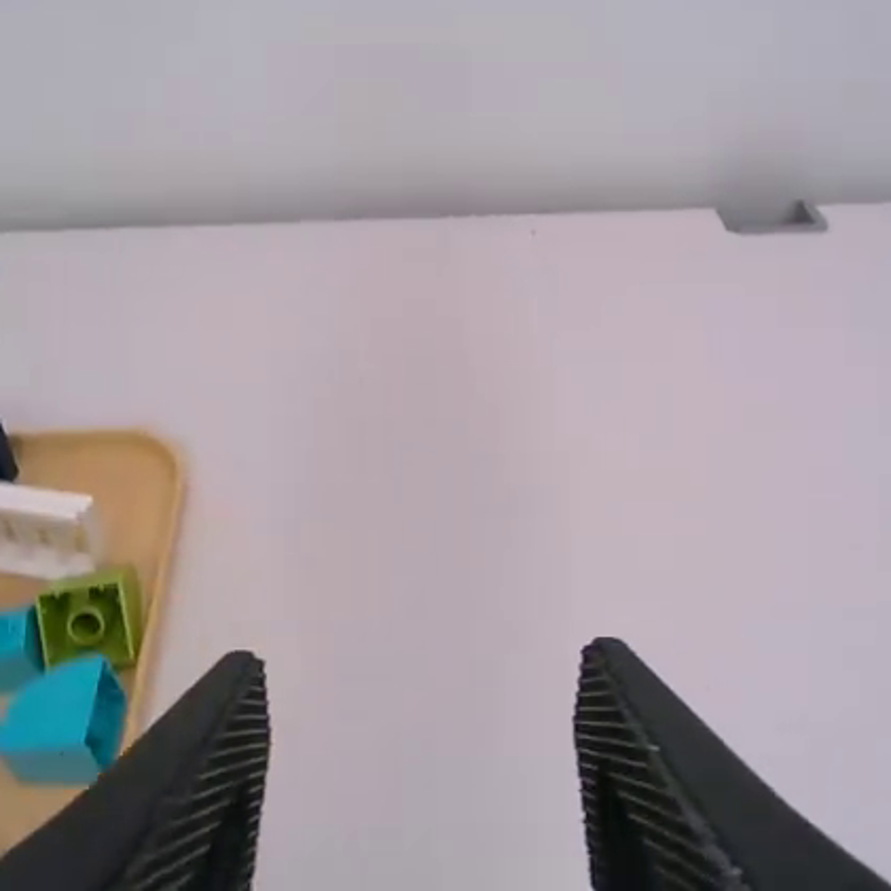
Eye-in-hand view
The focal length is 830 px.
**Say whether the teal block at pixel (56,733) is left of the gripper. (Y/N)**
Y

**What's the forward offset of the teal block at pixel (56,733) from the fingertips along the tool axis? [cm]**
12.0 centimeters

